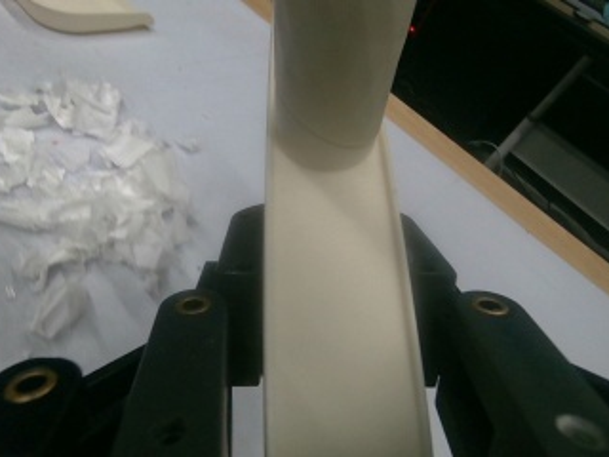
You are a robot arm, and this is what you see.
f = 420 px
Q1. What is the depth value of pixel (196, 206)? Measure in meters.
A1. 0.270

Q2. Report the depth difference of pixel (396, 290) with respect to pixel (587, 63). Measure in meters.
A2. -1.235

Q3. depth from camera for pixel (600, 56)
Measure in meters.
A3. 0.950

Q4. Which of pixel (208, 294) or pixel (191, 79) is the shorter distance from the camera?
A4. pixel (208, 294)

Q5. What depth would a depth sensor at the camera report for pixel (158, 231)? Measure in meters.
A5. 0.245

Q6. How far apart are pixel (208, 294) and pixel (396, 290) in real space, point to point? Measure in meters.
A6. 0.035

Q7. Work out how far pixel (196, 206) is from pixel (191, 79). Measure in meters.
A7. 0.157

